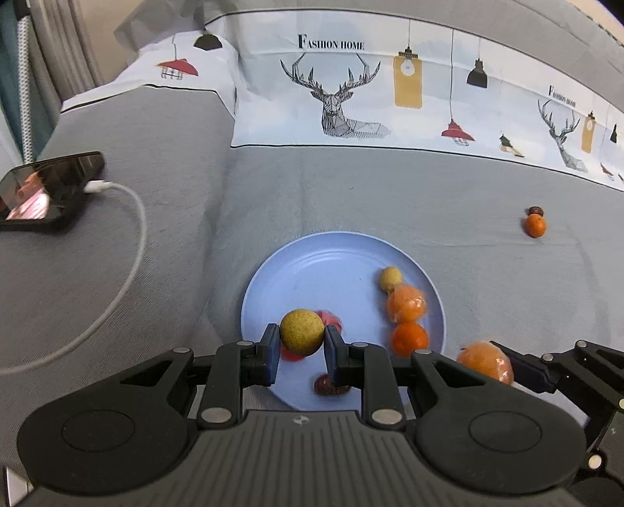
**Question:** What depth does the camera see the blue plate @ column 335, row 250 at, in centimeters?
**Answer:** about 32.4 cm

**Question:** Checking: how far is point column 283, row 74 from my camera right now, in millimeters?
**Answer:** about 473 mm

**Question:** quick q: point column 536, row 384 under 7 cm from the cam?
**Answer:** no

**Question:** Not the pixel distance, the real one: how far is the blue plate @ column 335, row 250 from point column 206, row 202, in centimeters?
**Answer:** about 15.0 cm

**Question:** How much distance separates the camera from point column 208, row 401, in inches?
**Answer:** about 2.6 in

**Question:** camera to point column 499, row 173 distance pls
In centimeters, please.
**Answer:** about 43.6 cm

